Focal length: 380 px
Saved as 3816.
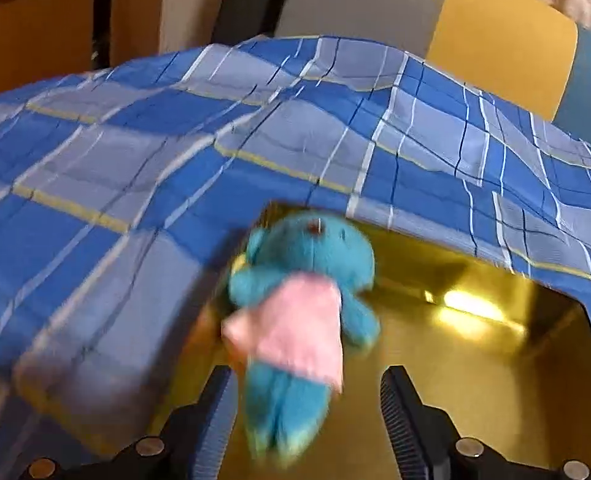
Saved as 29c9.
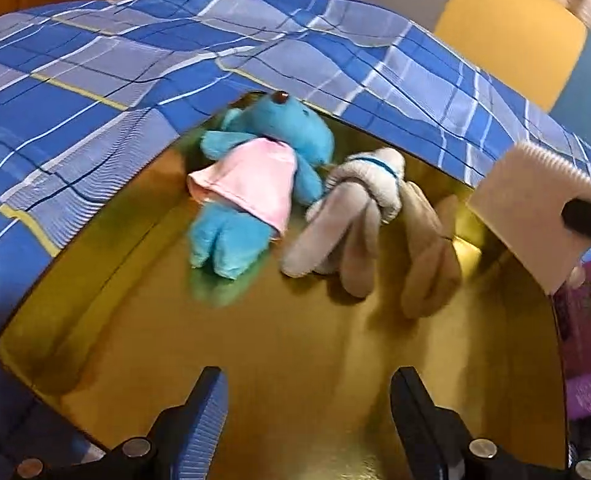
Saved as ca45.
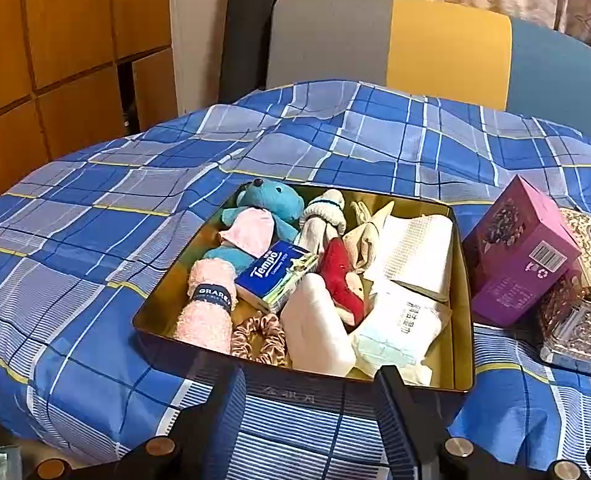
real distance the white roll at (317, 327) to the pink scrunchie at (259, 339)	77 mm.
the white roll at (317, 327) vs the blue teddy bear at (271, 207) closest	The white roll.
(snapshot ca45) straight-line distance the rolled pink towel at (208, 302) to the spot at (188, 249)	86 mm.
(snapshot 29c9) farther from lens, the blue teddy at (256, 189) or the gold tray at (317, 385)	The blue teddy.
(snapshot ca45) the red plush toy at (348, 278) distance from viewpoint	343 mm.
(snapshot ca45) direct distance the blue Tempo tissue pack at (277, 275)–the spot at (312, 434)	155 mm.
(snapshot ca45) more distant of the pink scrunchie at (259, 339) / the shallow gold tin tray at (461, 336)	The pink scrunchie.
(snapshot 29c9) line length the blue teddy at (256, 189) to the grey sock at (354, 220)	66 mm.
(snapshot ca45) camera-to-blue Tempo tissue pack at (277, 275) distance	360 mm.
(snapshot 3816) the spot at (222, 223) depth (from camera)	310 mm.
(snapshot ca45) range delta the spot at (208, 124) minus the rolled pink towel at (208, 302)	539 mm.
